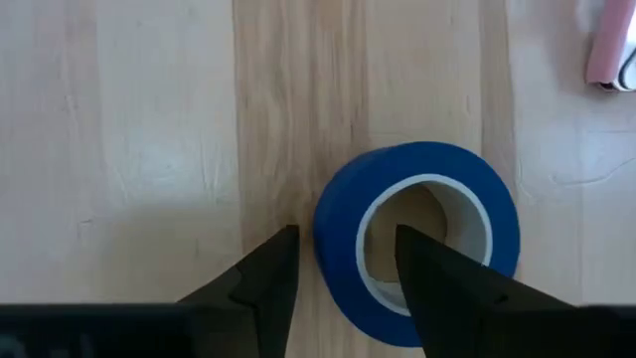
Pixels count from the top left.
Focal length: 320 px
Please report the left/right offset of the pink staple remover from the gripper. Right: 0.097m.
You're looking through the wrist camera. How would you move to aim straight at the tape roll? Right: 0.024m, then up: 0.028m.
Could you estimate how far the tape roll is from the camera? Approximately 0.093m.
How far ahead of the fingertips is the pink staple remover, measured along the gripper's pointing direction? Approximately 0.030m.
